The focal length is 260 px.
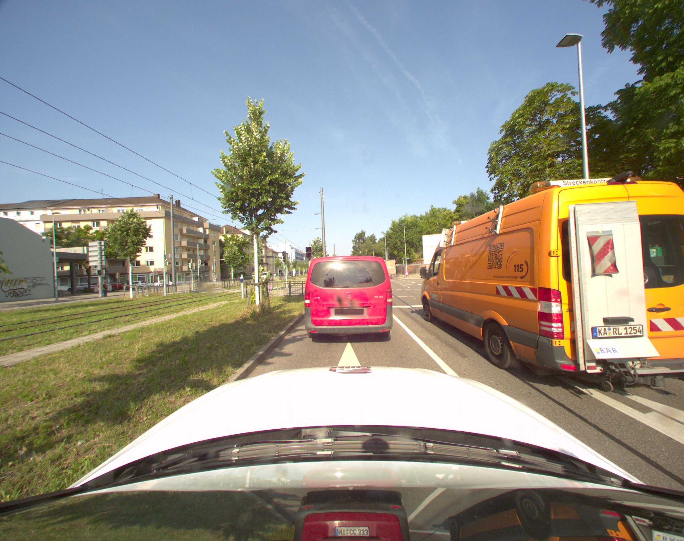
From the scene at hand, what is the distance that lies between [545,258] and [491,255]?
1.08 m

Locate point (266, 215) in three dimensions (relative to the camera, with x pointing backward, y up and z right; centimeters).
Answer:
(-837, 172, -263)

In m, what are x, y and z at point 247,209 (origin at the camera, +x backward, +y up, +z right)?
(-7.88, 1.81, -3.06)

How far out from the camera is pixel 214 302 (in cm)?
1331

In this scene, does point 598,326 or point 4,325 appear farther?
point 4,325

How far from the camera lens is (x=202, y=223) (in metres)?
69.6

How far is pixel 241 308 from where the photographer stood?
413 inches

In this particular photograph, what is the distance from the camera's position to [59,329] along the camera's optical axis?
7.53 metres

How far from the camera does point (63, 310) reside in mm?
12723

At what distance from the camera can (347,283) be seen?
201 inches

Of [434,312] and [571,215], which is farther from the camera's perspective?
[434,312]

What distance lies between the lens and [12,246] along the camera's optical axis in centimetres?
2601

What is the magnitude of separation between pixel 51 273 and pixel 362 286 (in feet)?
138

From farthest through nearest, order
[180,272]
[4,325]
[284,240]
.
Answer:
[180,272], [284,240], [4,325]

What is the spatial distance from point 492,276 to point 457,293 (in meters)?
1.36

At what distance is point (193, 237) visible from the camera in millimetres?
62294

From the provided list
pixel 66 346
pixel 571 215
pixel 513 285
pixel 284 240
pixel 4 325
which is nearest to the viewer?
pixel 571 215

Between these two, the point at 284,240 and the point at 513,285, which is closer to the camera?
the point at 513,285

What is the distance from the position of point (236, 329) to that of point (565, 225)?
6585 millimetres

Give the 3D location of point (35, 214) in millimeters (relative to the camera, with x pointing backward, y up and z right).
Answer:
(-53369, 11209, -64842)

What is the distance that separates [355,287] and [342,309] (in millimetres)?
532

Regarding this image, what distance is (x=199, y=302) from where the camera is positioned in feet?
45.2

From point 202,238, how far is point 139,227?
173 feet
